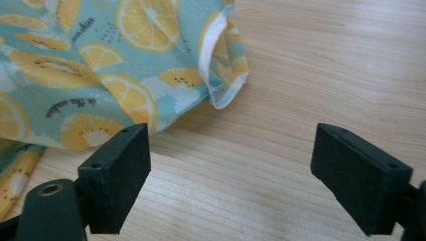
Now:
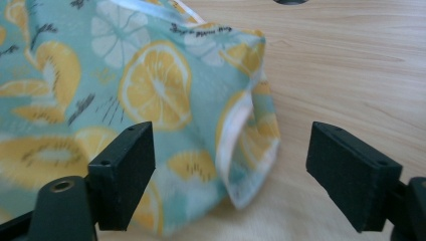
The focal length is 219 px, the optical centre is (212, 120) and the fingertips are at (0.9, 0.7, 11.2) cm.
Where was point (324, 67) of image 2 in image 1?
[285, 28]
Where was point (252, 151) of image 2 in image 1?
[227, 76]
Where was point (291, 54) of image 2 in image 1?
[260, 18]
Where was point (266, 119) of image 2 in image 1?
[238, 60]
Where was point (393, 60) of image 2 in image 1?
[337, 25]
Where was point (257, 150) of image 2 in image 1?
[231, 75]
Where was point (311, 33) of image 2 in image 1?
[276, 3]
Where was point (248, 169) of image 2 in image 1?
[224, 84]
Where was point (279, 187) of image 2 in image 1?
[248, 108]
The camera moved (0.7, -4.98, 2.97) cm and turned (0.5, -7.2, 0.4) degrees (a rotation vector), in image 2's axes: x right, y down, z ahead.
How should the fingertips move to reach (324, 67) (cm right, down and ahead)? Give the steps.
Same point in image 1: (285, 28)
Lens distortion: small
With the camera's turn undone = (285, 28) rotated by (-0.5, 7.2, -0.4) degrees = (316, 25)
Parallax in y = 25 - 67 = -42 px
Pixels from centre = 25 - 120 = -95 px
Depth = (focal length * move down - pixels from centre * move ahead) / parallax = (219 * (-4.98) - (-95) * 2.97) / (-42) = (-1090.62 - (-282.15)) / (-42) = -808.47 / (-42) = 19.2 cm
Right of the camera = (x - centre x) * depth / focal length = (324 - 212) * 19.2 / 219 = 9.8 cm
Down from the camera = (y - centre y) * depth / focal length = (67 - 120) * 19.2 / 219 = -4.6 cm
From the fingertips = (right, down, depth) - fingertips = (9.8, -4.6, 19.2) - (0.9, 0.7, 11.2) = (8.9, -5.3, 8.0) cm
Between the fingers? no
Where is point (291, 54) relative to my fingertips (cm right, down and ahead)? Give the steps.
Same point in image 1: (260, 18)
Lens distortion: small
With the camera's turn undone = (260, 18) rotated by (-0.5, 7.2, -0.4) degrees = (289, 16)
Parallax in y = 16 - 54 = -38 px
Pixels from centre = 16 - 120 = -104 px
Depth = (focal length * move down - pixels from centre * move ahead) / parallax = (219 * (-4.98) - (-104) * 2.97) / (-38) = (-1090.62 - (-308.88)) / (-38) = -781.74 / (-38) = 20.6 cm
Right of the camera = (x - centre x) * depth / focal length = (291 - 212) * 20.6 / 219 = 7.4 cm
Down from the camera = (y - centre y) * depth / focal length = (54 - 120) * 20.6 / 219 = -6.2 cm
From the fingertips = (right, down, depth) - fingertips = (7.4, -6.2, 20.6) - (0.9, 0.7, 11.2) = (6.5, -6.9, 9.4) cm
Between the fingers? no
